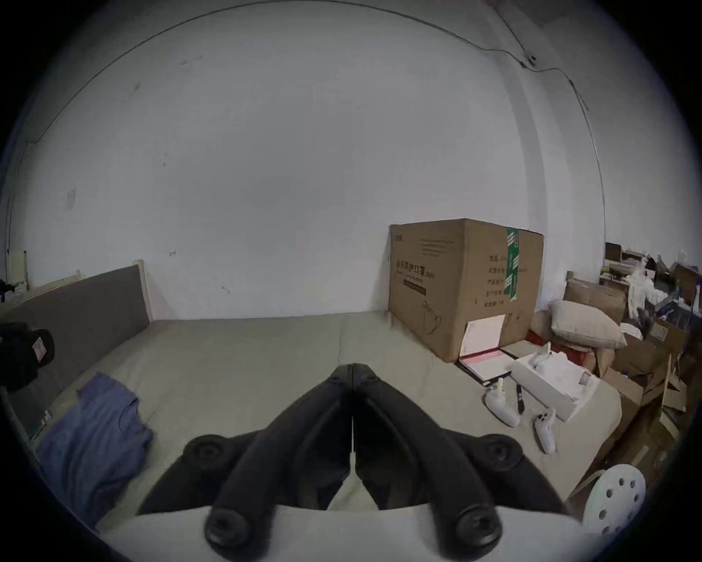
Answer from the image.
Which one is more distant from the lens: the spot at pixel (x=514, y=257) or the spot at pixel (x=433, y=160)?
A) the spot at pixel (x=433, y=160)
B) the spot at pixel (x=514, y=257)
A
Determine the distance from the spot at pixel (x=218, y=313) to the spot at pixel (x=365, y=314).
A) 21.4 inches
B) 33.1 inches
B
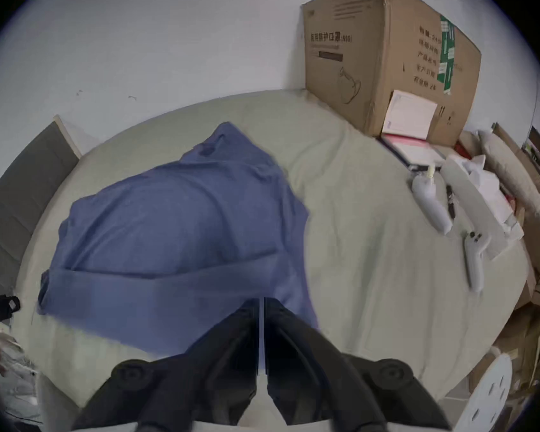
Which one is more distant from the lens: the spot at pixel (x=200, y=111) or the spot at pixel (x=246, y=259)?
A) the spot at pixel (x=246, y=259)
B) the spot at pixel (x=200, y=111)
B
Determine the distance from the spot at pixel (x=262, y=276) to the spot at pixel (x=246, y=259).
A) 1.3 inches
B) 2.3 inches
A
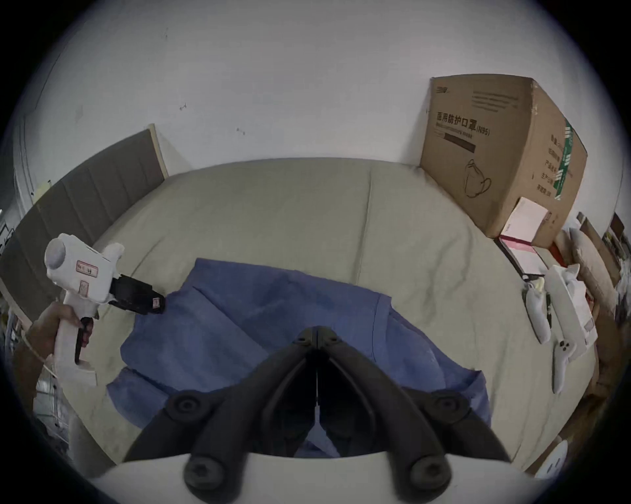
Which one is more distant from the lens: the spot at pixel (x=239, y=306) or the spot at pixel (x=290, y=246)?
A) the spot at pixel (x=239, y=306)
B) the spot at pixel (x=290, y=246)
B
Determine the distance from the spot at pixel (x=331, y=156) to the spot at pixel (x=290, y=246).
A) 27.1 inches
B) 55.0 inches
A
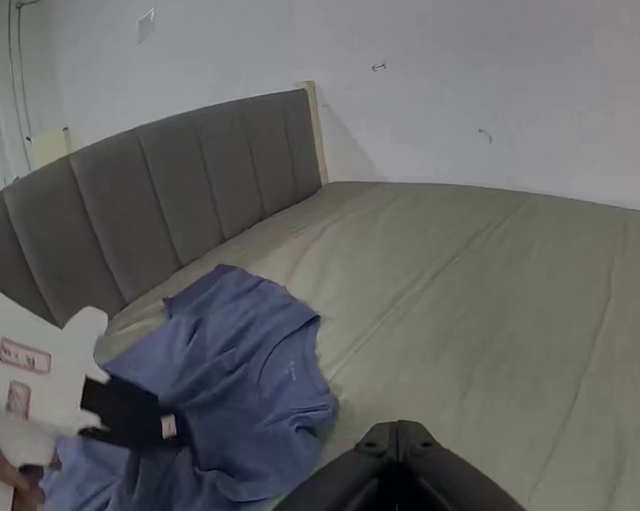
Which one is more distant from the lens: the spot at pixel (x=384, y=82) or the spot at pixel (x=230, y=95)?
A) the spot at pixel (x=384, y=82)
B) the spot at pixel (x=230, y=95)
B
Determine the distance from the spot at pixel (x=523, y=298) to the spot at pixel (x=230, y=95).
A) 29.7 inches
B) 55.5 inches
B
